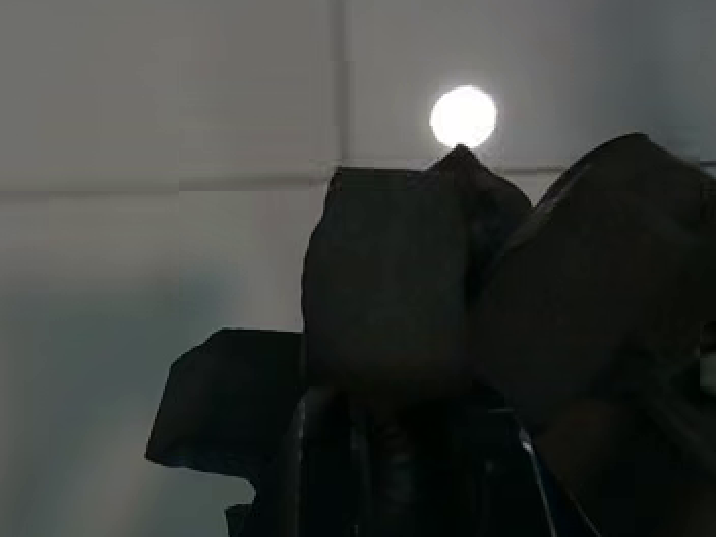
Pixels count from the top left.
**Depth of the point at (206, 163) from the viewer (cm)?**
About 61.8 cm.

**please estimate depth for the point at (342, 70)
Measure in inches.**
24.1 in from the camera.

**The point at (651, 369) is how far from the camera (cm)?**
Around 12.7 cm.

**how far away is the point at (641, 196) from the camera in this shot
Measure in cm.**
Its depth is about 13.1 cm.

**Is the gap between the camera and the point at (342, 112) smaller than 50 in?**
yes

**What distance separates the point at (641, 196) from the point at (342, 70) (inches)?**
approx 19.8 in

